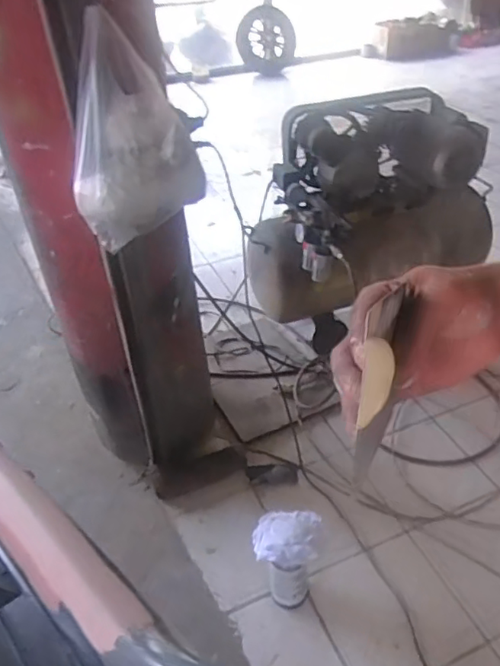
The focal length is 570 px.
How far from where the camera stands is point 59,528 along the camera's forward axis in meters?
0.466

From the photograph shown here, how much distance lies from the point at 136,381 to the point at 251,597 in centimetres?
61.0

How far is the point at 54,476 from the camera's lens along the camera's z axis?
165.0cm

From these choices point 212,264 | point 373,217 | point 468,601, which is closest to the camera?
point 468,601

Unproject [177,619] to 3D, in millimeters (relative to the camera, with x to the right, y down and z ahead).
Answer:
(-166, 664, 1327)

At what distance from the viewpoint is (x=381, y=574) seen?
1.390 metres

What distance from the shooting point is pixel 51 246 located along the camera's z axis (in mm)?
1338

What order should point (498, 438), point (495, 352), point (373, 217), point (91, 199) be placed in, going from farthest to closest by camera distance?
point (373, 217) > point (498, 438) > point (91, 199) > point (495, 352)

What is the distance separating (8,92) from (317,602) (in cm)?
128.9

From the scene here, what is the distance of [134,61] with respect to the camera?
1038mm

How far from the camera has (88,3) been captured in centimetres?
101.4

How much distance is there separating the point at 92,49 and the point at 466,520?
138.8 cm

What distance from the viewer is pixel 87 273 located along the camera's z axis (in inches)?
53.29

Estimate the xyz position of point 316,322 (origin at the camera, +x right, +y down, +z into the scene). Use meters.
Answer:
(0.250, -0.040, 2.123)

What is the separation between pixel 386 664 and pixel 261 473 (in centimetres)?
58.4

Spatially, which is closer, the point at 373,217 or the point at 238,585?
the point at 238,585

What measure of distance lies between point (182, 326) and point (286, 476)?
52.3 centimetres

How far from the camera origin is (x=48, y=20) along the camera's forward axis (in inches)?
39.70

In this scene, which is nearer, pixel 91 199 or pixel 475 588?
pixel 91 199

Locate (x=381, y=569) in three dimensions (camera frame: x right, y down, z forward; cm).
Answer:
(32.6, 58.7, 140.1)

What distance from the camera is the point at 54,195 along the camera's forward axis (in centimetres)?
124.2

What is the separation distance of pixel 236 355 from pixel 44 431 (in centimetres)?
69.0

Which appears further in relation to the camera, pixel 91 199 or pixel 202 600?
pixel 202 600
